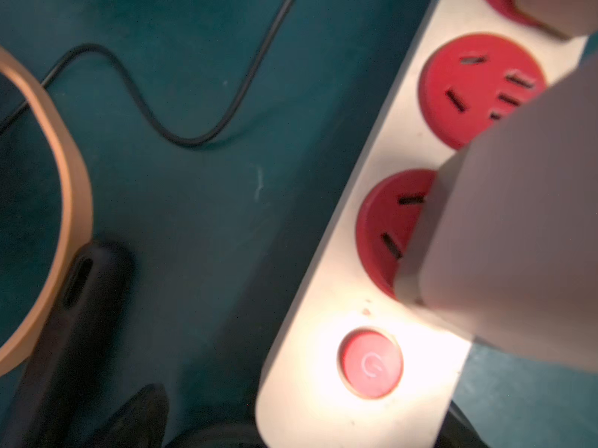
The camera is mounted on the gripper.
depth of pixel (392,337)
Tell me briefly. Roughly 69 millimeters.
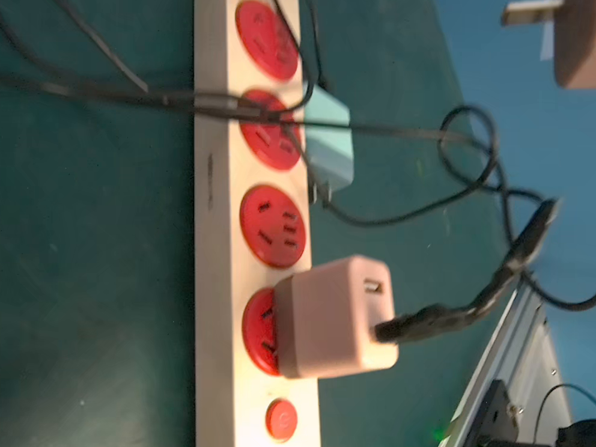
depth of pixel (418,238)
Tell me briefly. Roughly 325 millimeters.
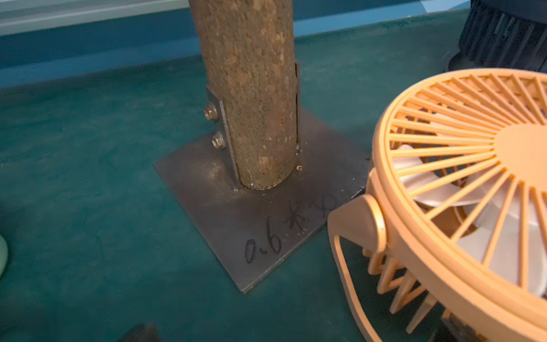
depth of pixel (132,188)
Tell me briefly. Roughly 254 millimeters.
